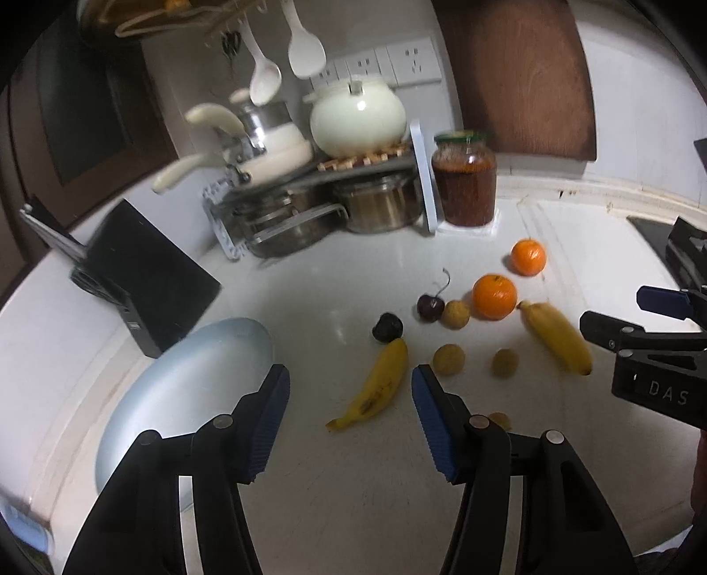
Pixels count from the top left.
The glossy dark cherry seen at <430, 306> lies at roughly 260 millimeters from the camera.
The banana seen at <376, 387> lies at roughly 201 millimeters from the camera.
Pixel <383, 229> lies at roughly 440 millimeters from the camera.
